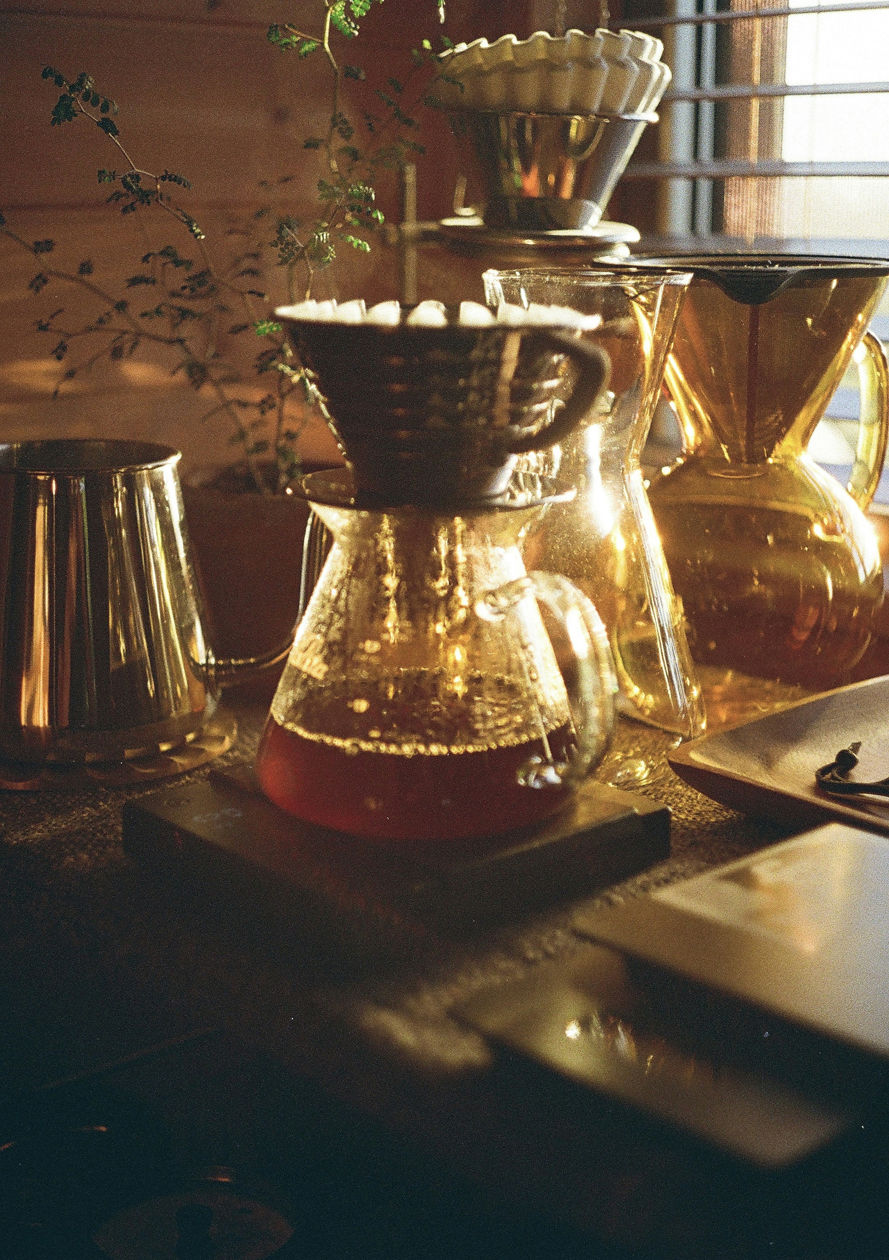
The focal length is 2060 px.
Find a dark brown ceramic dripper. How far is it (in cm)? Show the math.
Position in the image: (445, 403)
Opposite edges: (327, 403), (594, 401)
Apparent span = √((594 - 327)² + (403 - 401)²) = 267 px
True span ≈ 9.5 cm
Depth = focal length × true span / apparent span = 2060 × 9.5 / 267 = 73.3 cm
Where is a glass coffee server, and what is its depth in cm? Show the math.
Position in the image: (618, 490)
Opposite edges: (592, 271), (648, 774)
Apparent span = √((648 - 592)² + (774 - 271)²) = 506 px
True span ≈ 22.1 cm
Depth = focal length × true span / apparent span = 2060 × 22.1 / 506 = 90.0 cm
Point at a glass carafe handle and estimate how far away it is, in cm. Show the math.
Position in the image: (581, 669)
Opposite edges: (559, 574), (597, 765)
Apparent span = √((597 - 559)² + (765 - 574)²) = 195 px
True span ≈ 7.6 cm
Depth = focal length × true span / apparent span = 2060 × 7.6 / 195 = 80.3 cm
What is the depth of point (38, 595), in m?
0.883
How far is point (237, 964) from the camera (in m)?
0.755
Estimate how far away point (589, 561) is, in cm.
89.9
